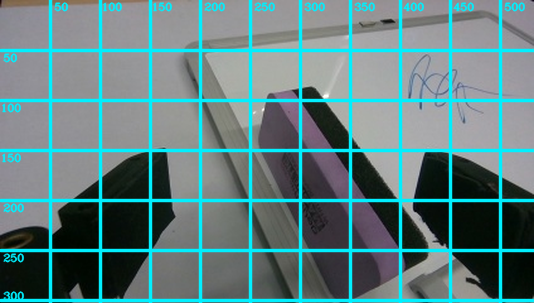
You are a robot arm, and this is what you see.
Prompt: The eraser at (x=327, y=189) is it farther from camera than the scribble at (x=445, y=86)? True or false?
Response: false

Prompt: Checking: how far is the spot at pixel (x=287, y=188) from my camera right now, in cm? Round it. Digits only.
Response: 16

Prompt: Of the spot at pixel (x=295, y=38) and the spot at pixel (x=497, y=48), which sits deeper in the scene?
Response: spot at pixel (x=497, y=48)

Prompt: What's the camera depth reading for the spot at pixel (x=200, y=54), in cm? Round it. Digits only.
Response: 25

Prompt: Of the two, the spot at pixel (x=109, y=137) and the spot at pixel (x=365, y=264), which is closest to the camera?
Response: spot at pixel (x=365, y=264)

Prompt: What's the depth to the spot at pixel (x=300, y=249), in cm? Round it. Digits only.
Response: 15

